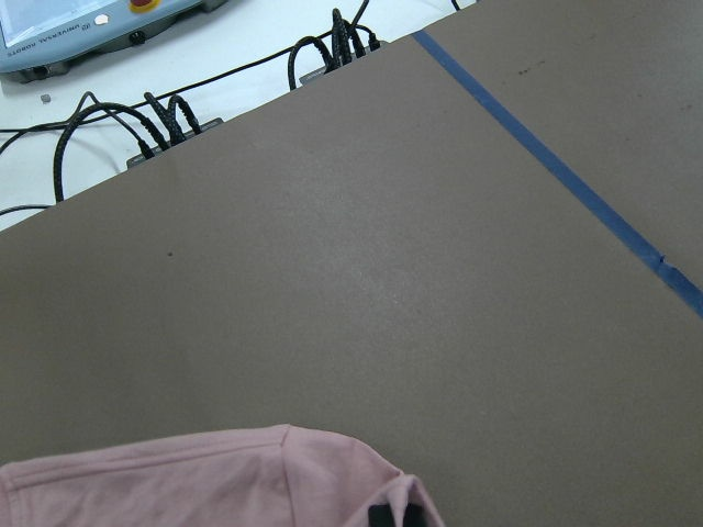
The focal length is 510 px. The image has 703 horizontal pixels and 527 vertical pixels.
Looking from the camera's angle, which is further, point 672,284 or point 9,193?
point 9,193

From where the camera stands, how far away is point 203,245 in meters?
0.290

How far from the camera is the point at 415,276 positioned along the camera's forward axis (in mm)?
265

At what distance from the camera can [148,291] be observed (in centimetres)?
27.8

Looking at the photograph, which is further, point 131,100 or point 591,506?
point 131,100

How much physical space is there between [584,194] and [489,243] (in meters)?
0.062

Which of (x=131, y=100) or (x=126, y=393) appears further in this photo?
(x=131, y=100)

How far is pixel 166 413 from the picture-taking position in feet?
0.794

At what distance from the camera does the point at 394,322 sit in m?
0.253

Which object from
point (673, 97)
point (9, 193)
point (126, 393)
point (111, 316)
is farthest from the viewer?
point (9, 193)

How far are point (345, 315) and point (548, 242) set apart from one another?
113mm

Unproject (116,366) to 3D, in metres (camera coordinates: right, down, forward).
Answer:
(-0.120, 0.053, 0.258)

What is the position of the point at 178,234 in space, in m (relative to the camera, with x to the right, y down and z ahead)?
(-0.101, -0.016, 0.296)

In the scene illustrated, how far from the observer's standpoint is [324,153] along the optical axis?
0.315 meters

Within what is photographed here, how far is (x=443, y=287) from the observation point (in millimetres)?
259

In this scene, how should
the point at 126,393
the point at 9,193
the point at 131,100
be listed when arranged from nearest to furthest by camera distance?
the point at 126,393 < the point at 9,193 < the point at 131,100

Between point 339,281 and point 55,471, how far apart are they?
0.498 ft

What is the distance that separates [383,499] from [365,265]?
122 millimetres

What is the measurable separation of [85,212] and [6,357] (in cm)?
9.4

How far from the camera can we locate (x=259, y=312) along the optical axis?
0.264 m

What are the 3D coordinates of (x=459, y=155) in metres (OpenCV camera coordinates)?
(0.064, -0.063, 0.302)

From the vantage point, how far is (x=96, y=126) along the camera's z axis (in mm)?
507

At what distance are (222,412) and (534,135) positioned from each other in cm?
23.3
